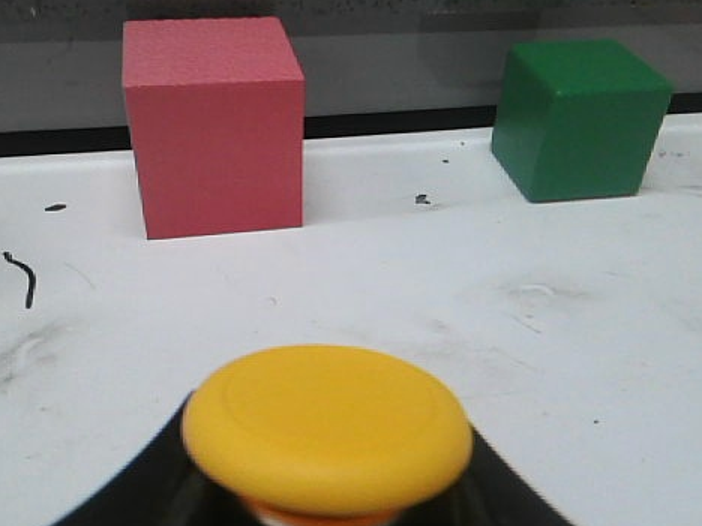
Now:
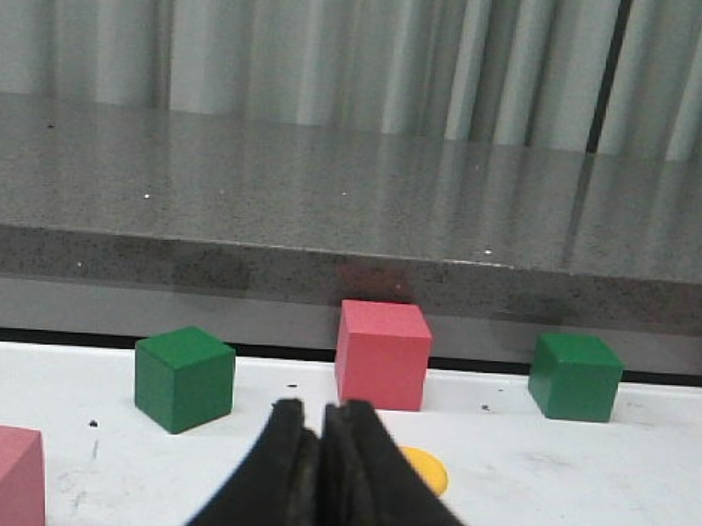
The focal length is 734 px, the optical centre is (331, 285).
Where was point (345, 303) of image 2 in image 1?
[128, 28]
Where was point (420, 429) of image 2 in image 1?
[304, 262]
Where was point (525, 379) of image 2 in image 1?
[487, 135]
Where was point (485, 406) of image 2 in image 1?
[421, 197]
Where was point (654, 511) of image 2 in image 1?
out of view
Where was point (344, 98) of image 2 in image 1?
out of view
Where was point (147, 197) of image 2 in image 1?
out of view
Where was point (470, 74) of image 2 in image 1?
out of view
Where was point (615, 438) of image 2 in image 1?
[656, 223]
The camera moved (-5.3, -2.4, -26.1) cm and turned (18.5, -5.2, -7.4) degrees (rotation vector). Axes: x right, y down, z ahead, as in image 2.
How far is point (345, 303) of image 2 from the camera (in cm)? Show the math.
Match in image 1: (128, 28)
Lens distortion: small
With the camera's turn undone = (128, 28) rotated by (-18.5, 5.2, 7.4) degrees = (226, 259)
Disparity in x = 226 - 345 = -119 px
Pixels from centre = 226 - 331 = -105 px
Depth = (focal length × move right - pixels from centre × move ahead) / disparity = (734 × (-5.3) - (-105) × (-26.1)) / (-119) = (-3890.2 - 2740.5) / (-119) = -6630.7 / (-119) = 55.7 cm
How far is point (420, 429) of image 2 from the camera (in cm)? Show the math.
Match in image 1: (304, 262)
Lens distortion: small
With the camera's turn undone = (304, 262) rotated by (-18.5, 5.2, 7.4) degrees = (359, 506)
Disparity in y = 506 - 429 = 77 px
Pixels from centre = 506 - 285 = 221 px
Depth = (focal length × move down - pixels from centre × move ahead) / disparity = (734 × (-2.4) - 221 × (-26.1)) / 77 = (-1761.6 - (-5768.1)) / 77 = 4006.5 / 77 = 52.0 cm
